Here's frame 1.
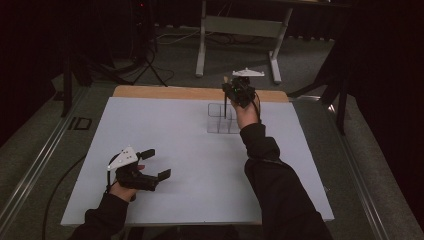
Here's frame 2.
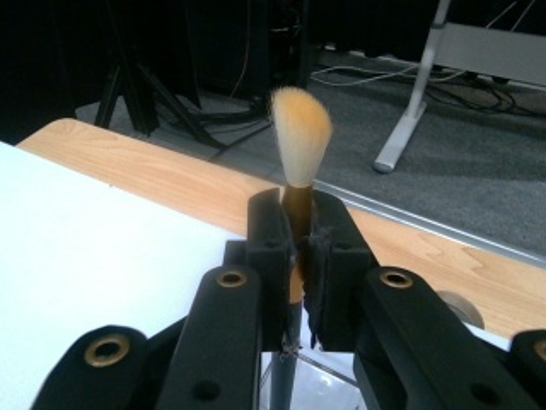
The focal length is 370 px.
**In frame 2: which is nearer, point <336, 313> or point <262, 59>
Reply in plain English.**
Comparing how far point <336, 313> and point <262, 59> are from the camera, the nearer is point <336, 313>.

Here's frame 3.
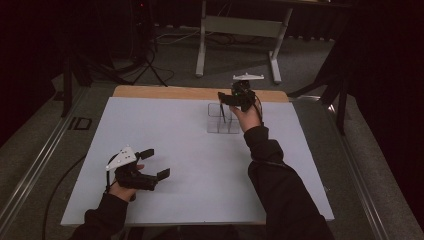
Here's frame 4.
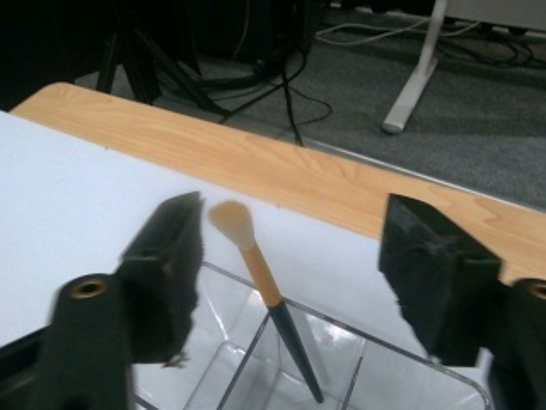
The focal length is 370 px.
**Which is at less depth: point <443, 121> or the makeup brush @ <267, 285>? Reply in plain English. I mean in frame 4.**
Comparing point <443, 121> and the makeup brush @ <267, 285>, the smaller distance from the camera belongs to the makeup brush @ <267, 285>.

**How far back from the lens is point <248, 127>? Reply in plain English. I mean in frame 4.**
The z-distance from the camera to point <248, 127> is 139.7 centimeters.

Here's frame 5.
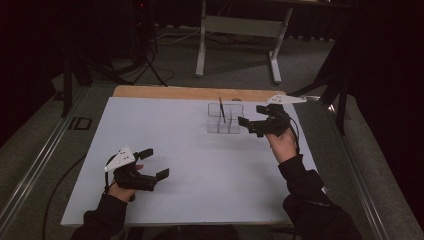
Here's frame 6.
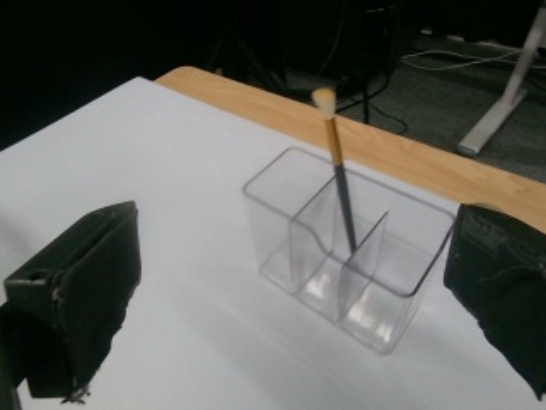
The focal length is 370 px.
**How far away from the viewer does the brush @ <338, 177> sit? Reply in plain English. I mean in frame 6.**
The camera is separated from the brush @ <338, 177> by 26.5 centimeters.

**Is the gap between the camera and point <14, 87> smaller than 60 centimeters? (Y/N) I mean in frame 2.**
N.

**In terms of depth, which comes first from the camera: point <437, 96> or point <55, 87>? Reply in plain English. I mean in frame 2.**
Comparing point <437, 96> and point <55, 87>, the smaller distance from the camera belongs to point <55, 87>.

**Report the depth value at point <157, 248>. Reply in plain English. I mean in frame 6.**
From where the picture was taken, point <157, 248> is about 35.7 centimeters away.

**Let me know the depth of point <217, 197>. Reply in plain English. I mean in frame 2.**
Point <217, 197> is at a depth of 40.9 centimeters.

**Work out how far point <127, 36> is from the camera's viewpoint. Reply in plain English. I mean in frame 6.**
The depth at point <127, 36> is 121.7 centimeters.

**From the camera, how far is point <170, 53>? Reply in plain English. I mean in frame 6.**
The depth at point <170, 53> is 139.2 centimeters.

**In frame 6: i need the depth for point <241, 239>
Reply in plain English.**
The depth of point <241, 239> is 35.7 centimeters.

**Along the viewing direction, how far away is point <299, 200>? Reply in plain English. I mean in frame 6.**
By my estimate, point <299, 200> is 29.8 centimeters from the camera.

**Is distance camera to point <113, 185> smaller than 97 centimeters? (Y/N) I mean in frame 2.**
Y.

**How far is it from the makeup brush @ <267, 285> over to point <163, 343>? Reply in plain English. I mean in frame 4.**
Measured point to point, the makeup brush @ <267, 285> and point <163, 343> are 7.2 centimeters apart.

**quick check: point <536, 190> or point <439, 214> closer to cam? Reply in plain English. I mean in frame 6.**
Of point <536, 190> and point <439, 214>, the shallower in depth is point <439, 214>.

